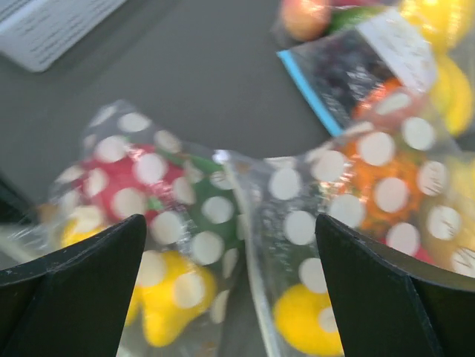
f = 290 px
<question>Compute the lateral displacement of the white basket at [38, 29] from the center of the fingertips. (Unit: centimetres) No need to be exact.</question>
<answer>Left 28 centimetres</answer>
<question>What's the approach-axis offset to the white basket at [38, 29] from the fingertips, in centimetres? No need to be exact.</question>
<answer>~35 centimetres</answer>
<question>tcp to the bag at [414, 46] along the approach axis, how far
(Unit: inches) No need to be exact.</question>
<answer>~9 inches</answer>
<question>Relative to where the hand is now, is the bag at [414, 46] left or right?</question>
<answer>Right</answer>
